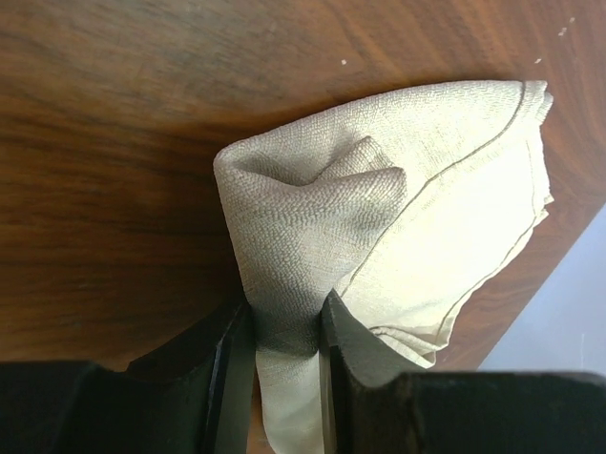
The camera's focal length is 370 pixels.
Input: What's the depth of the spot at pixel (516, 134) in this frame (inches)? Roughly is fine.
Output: 8 inches
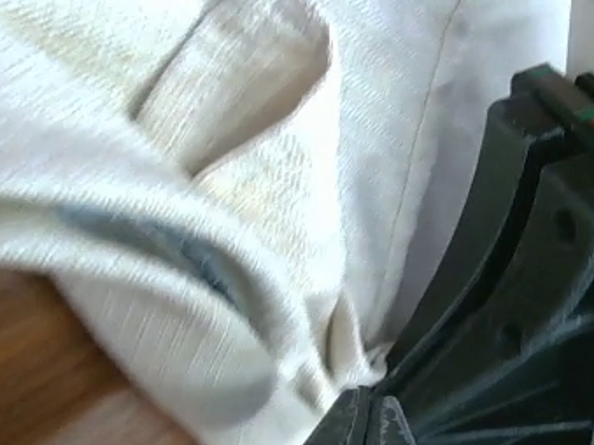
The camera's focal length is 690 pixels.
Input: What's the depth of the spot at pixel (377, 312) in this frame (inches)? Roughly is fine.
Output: 8 inches
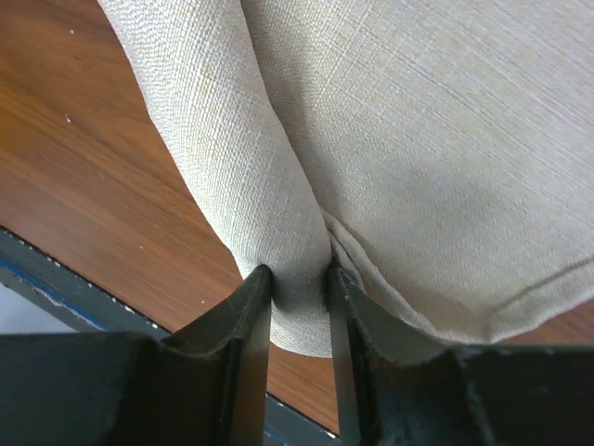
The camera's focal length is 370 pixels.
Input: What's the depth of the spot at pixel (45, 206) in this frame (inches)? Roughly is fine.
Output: 9 inches
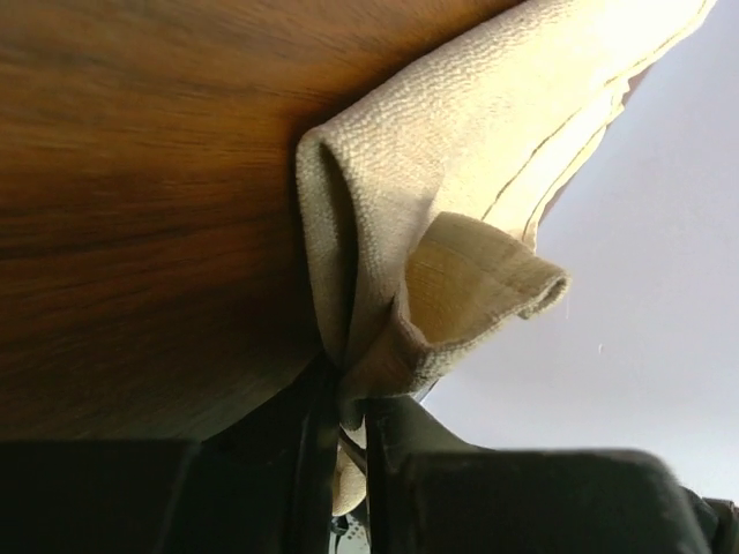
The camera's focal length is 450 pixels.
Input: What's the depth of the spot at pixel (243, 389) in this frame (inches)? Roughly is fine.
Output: 4 inches
